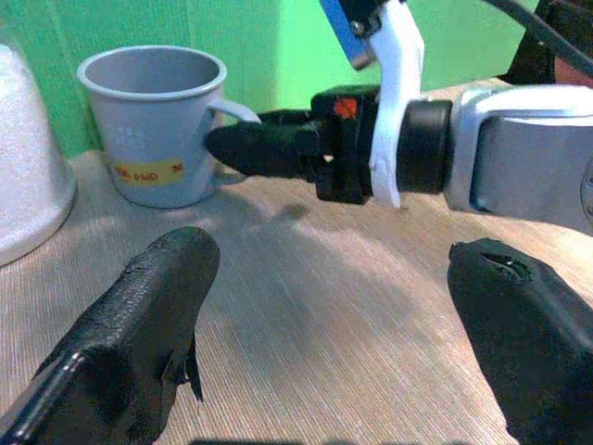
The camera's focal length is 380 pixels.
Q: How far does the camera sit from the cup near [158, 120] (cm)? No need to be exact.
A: 20 cm
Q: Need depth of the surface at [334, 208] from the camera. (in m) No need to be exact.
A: 0.27 m
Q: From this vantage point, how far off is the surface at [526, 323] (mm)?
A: 71 mm
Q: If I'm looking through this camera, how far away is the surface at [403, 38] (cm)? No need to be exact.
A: 17 cm
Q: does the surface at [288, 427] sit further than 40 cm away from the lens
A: No
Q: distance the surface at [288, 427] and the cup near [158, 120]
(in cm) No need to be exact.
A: 16 cm
